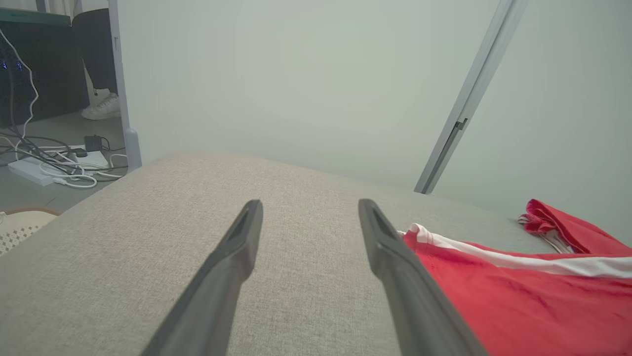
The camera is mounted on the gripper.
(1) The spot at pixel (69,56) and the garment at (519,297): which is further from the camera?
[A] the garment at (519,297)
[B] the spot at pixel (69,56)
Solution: [B] the spot at pixel (69,56)
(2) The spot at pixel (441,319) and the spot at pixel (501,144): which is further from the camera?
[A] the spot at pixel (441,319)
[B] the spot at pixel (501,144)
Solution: [B] the spot at pixel (501,144)
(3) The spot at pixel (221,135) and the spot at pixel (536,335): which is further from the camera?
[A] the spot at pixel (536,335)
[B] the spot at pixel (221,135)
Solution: [B] the spot at pixel (221,135)
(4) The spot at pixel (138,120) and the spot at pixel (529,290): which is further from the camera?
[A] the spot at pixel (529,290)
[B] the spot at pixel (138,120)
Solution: [B] the spot at pixel (138,120)
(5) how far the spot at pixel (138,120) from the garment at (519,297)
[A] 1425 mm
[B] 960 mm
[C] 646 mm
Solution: [B] 960 mm
